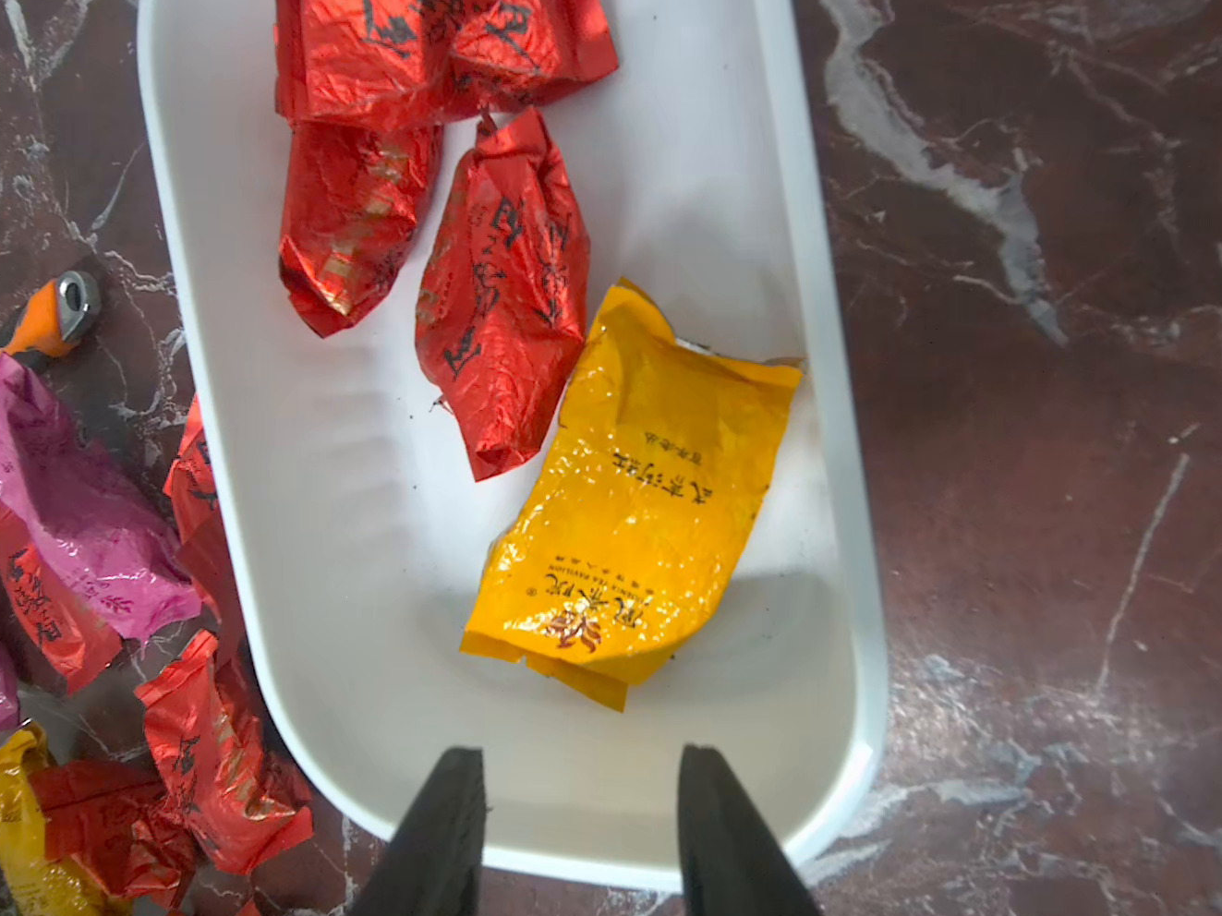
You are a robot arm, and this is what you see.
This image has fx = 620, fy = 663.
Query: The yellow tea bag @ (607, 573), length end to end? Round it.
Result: approximately 10 centimeters
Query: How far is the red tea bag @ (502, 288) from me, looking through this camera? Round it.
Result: approximately 16 centimeters
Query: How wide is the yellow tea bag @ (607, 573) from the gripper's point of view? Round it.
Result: approximately 6 centimeters
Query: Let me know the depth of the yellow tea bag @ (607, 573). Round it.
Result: approximately 17 centimeters
